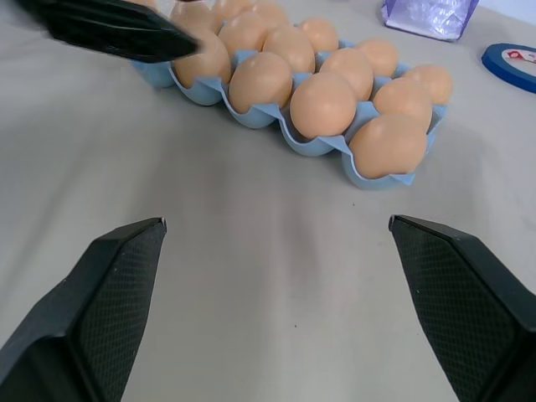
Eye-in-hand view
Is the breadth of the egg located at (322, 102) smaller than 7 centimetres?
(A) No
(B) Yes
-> (B)
